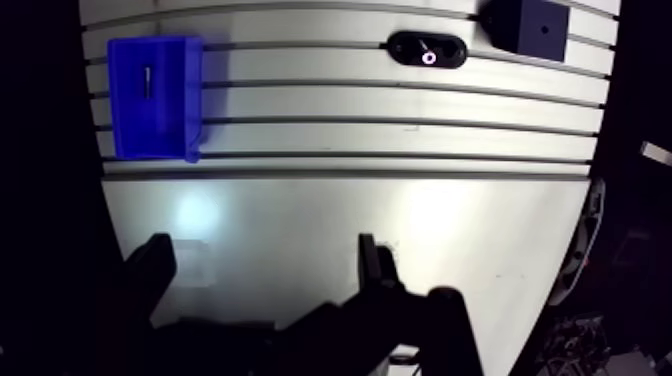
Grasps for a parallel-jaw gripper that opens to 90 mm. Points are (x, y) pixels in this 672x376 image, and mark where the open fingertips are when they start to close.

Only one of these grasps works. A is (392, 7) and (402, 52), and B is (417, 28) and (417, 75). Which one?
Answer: B

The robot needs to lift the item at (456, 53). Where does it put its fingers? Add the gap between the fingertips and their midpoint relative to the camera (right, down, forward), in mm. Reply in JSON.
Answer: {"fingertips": [[428, 78], [439, 29]], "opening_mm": 65, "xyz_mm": [127, -179, 441]}

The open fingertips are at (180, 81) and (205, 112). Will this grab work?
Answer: No

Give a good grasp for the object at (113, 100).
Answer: [[174, 93], [212, 99]]

